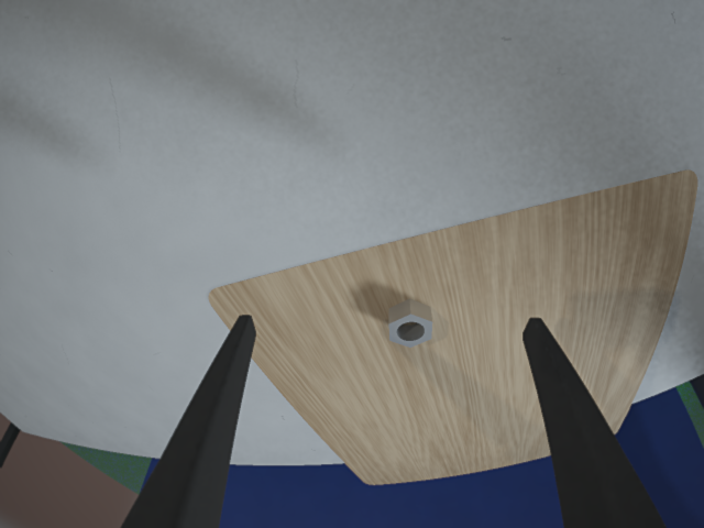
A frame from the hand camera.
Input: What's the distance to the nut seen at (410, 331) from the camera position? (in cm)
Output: 16.8 cm
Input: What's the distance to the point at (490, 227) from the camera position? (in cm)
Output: 13.6 cm
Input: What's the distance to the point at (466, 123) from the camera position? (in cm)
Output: 11.3 cm
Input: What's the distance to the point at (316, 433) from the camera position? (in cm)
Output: 24.7 cm
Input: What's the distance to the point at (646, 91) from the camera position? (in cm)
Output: 9.5 cm
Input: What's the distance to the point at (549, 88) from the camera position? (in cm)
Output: 10.2 cm
